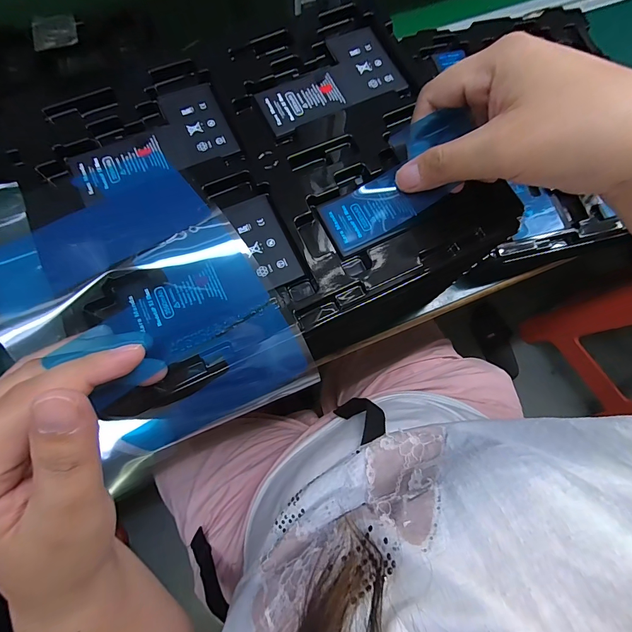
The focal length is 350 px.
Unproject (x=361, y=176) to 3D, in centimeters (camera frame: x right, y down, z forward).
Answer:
(2.9, -8.9, 22.6)

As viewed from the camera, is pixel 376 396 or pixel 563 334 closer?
pixel 376 396

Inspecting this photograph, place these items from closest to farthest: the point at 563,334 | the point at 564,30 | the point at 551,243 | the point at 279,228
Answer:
the point at 279,228, the point at 551,243, the point at 564,30, the point at 563,334

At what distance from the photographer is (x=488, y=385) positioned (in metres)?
0.466

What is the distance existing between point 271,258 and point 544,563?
199 mm

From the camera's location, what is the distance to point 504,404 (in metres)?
0.452

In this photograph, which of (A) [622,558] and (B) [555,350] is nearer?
(A) [622,558]

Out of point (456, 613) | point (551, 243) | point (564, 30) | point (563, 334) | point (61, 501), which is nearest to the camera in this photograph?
point (61, 501)

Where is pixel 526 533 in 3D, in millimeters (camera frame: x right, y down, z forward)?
(101, 104, 169)

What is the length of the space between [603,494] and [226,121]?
299 mm

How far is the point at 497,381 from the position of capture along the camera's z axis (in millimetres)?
478

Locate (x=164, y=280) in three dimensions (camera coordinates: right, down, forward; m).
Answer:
(-0.088, -0.020, 0.205)

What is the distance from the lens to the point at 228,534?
42.2 cm

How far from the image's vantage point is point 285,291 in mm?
203

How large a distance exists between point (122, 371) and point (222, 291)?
0.071 meters

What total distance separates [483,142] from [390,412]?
28.2 centimetres

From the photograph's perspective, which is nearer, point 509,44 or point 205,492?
point 509,44

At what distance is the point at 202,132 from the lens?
9.22 inches

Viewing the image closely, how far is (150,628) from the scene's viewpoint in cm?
20.9

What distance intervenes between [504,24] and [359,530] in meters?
0.536

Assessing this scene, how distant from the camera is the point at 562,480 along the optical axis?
7.22 inches

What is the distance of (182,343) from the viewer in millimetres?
188

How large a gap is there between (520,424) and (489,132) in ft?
0.630
